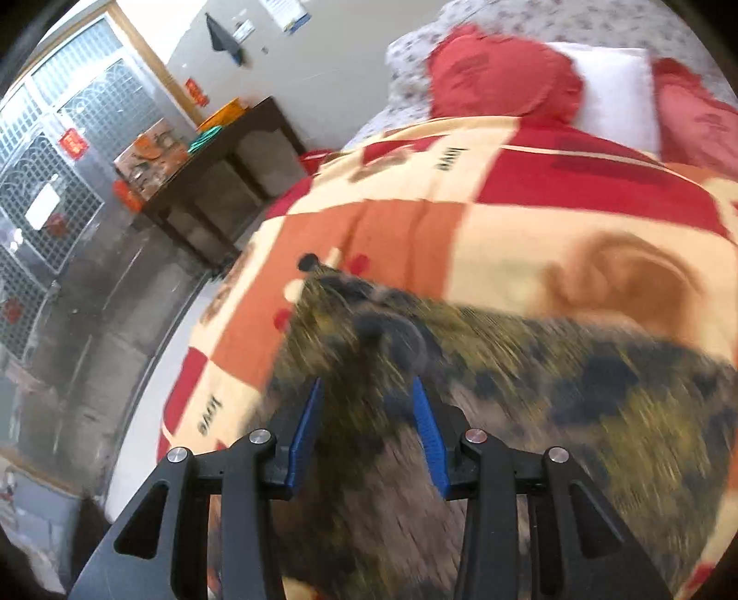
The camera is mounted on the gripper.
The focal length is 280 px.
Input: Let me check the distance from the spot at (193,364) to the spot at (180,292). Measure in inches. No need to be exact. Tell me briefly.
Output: About 86 inches apart.
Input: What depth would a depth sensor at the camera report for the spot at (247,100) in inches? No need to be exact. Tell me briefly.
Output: About 52 inches from the camera.
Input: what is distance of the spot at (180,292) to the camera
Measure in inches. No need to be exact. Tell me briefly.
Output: I'd say 81 inches.
